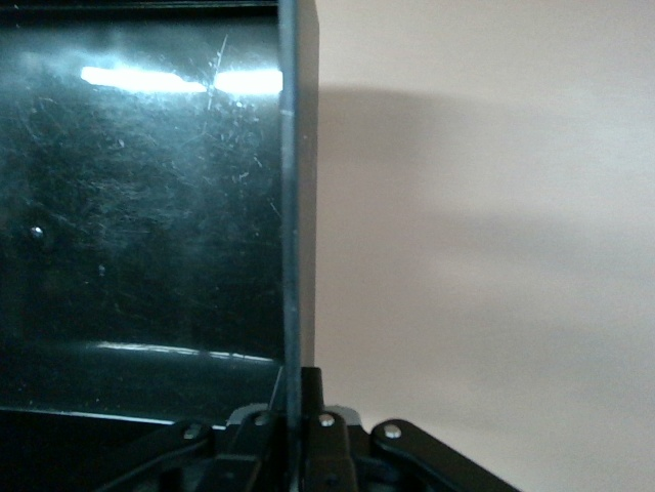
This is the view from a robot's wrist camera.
box in view: 1
viewer distance to the spot at pixel 213,385: 24.0 centimeters
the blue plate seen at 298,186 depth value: No blue plate in this image
